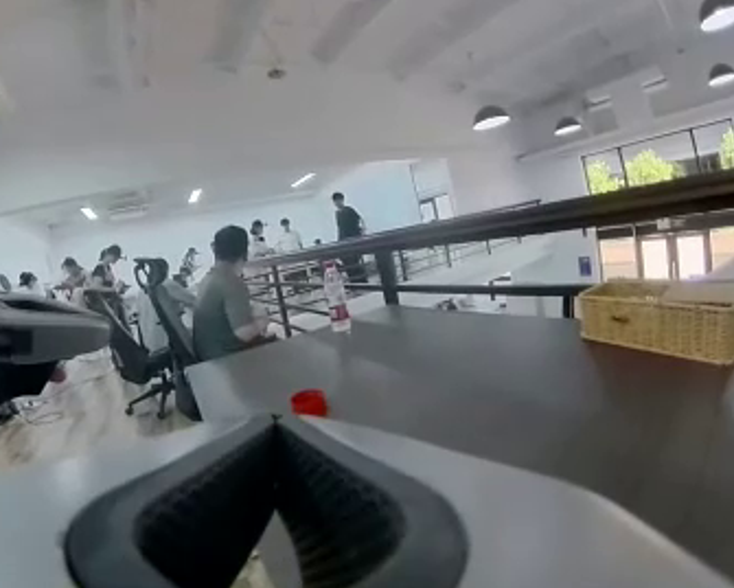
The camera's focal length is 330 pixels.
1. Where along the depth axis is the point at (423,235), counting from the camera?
Maybe 127.9 cm.
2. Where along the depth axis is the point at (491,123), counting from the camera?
Maybe 440.7 cm.
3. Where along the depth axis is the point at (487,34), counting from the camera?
Maybe 404.2 cm.
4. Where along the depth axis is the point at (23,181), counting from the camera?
Maybe 231.7 cm.
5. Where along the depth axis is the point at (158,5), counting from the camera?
Maybe 200.7 cm.
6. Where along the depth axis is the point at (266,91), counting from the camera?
Maybe 394.2 cm.
